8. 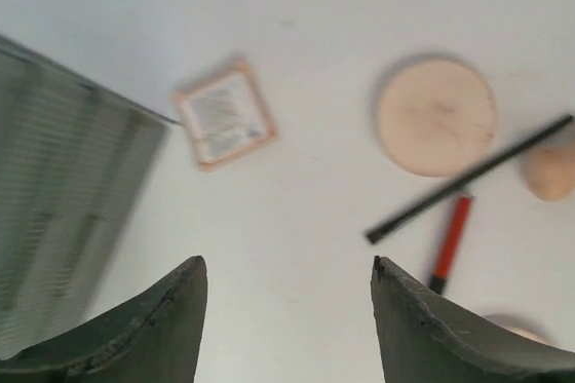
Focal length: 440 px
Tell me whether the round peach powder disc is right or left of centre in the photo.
right
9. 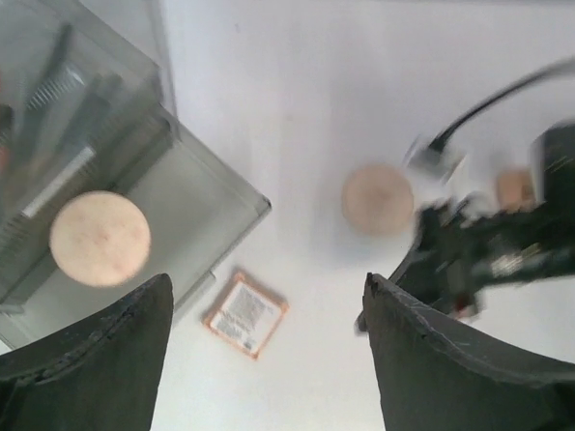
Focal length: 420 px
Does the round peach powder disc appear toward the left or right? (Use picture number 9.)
left
